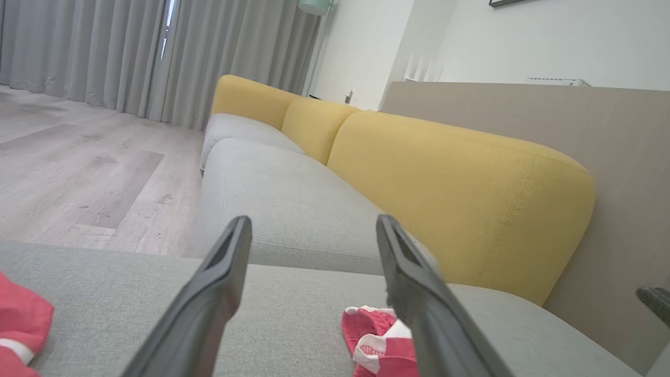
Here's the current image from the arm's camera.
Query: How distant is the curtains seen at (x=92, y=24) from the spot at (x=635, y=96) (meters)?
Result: 3.77
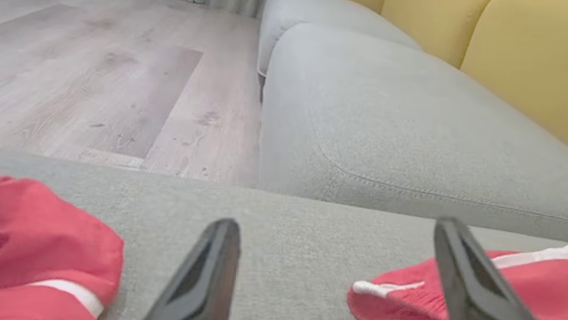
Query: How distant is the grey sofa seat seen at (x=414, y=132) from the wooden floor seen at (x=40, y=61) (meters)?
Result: 1.40
